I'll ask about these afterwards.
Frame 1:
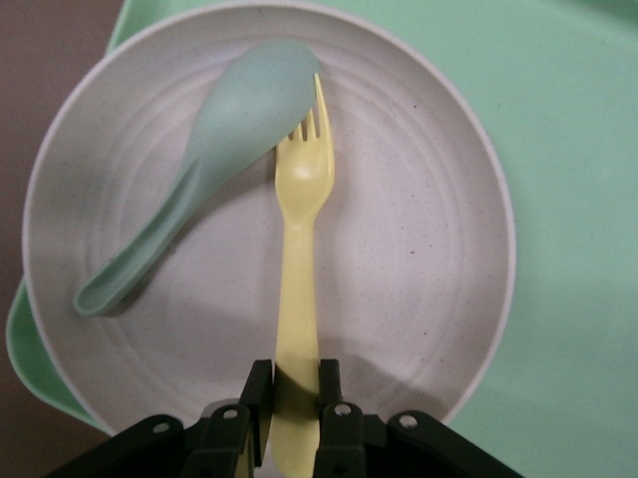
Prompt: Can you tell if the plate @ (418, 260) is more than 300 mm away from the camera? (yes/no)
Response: No

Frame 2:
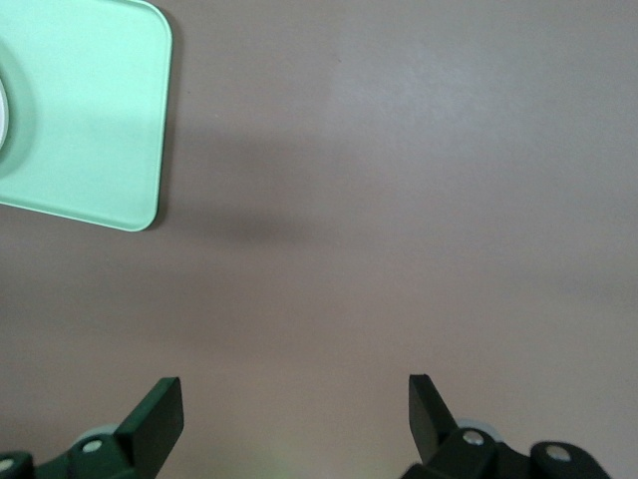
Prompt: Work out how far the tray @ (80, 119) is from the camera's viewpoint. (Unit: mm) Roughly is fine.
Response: 463 mm

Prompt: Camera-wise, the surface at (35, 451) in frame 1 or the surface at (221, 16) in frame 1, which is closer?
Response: The surface at (221, 16) in frame 1

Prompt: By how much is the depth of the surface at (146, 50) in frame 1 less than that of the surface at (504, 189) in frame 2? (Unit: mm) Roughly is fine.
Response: 308 mm

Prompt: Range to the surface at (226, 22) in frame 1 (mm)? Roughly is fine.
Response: 154 mm

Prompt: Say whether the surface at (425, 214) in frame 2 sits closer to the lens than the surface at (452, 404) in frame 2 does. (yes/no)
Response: Yes

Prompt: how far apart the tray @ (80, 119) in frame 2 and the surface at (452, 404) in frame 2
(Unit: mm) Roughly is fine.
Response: 631 mm

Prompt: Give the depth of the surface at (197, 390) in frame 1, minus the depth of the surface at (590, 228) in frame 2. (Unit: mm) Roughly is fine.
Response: -286 mm

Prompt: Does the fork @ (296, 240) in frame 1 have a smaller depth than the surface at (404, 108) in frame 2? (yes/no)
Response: Yes

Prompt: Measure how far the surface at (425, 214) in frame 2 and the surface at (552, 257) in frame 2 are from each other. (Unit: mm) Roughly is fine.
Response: 173 mm

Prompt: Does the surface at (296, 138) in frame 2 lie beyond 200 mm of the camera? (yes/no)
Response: Yes

